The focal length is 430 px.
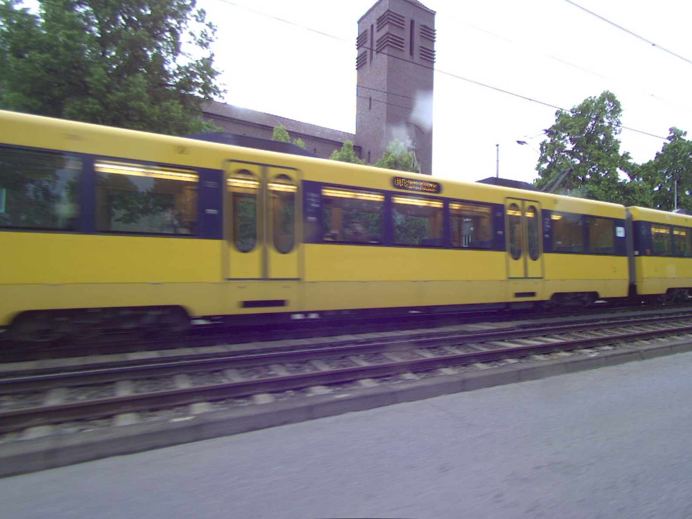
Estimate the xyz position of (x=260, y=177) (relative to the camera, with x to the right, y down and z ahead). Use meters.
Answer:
(-1.60, -1.48, 8.08)

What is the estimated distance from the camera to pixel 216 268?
760 centimetres

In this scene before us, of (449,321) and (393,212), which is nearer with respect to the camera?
(449,321)

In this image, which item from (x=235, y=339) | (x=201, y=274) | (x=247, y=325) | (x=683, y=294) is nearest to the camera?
(x=201, y=274)

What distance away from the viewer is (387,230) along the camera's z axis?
962 centimetres

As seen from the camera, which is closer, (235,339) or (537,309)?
(235,339)

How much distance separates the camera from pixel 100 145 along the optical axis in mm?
6879

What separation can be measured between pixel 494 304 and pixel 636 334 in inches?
128

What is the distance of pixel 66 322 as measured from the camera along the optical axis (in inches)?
261

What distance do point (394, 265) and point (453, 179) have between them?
9.41ft

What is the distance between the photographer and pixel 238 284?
306 inches

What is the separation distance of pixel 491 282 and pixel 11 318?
966 centimetres

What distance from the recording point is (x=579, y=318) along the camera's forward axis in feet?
37.7

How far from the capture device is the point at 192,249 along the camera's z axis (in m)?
7.40

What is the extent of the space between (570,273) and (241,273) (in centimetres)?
975

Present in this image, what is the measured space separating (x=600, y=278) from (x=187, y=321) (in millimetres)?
12228

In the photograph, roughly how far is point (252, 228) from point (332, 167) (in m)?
2.12

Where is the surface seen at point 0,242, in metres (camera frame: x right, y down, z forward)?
(-4.84, -0.22, 6.25)

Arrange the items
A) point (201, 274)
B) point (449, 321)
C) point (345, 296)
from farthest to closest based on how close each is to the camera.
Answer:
point (449, 321)
point (345, 296)
point (201, 274)

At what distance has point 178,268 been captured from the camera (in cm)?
731

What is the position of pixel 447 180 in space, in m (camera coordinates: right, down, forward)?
(2.50, -1.86, 10.30)

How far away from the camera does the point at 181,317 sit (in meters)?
7.57
